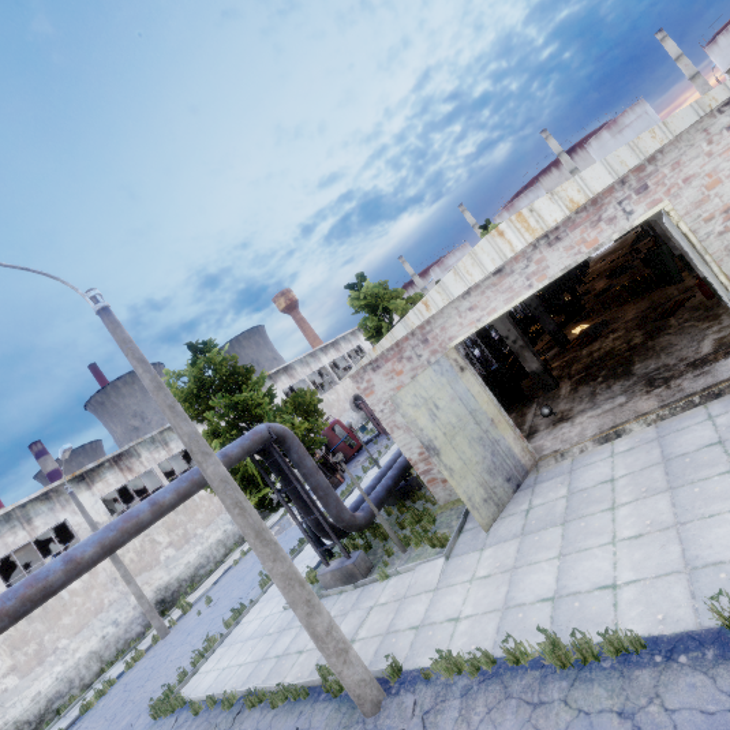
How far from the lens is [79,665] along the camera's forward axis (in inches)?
877

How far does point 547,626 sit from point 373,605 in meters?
5.26

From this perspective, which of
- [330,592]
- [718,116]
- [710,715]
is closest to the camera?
[710,715]

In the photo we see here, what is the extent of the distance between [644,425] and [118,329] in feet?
37.6

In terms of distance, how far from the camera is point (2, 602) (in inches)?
290

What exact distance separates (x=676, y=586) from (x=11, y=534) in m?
29.0

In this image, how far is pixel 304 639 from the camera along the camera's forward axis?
11.8 meters

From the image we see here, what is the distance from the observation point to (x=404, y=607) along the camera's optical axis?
32.9 feet

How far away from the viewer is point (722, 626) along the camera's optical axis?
5277 mm

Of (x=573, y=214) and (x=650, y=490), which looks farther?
(x=573, y=214)

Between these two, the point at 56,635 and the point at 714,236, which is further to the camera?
the point at 56,635

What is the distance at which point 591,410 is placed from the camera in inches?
506

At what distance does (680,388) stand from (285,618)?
1286cm

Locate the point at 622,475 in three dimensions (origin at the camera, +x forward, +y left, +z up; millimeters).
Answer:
(9199, -5290, -2262)

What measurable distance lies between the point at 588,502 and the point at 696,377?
4.46 metres

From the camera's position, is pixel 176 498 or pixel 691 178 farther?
pixel 176 498

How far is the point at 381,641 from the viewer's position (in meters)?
9.41

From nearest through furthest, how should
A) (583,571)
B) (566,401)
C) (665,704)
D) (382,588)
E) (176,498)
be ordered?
(665,704)
(583,571)
(176,498)
(382,588)
(566,401)

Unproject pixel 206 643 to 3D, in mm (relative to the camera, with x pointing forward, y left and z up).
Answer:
(16668, 6000, -10503)

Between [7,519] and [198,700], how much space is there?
1782 centimetres

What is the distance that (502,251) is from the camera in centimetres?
1048

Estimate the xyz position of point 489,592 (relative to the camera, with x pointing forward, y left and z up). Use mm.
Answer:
(8572, -2368, -4357)

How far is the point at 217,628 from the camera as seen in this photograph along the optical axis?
17451mm
